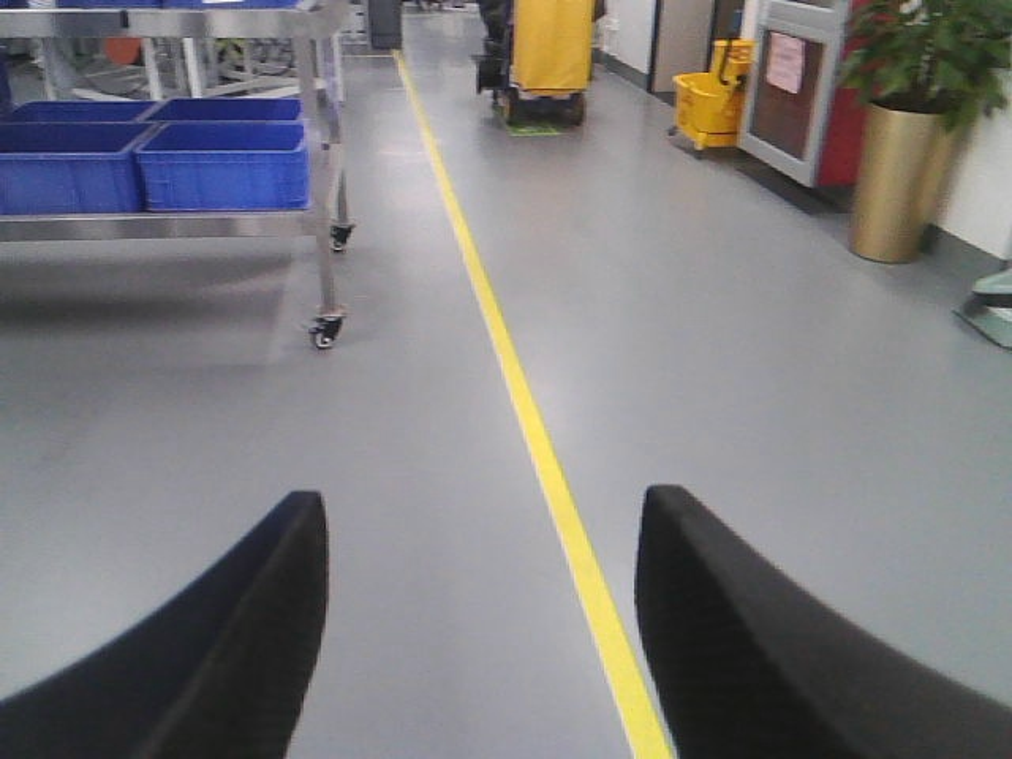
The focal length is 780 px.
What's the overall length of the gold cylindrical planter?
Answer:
2 feet
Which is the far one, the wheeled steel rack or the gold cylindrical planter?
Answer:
the gold cylindrical planter
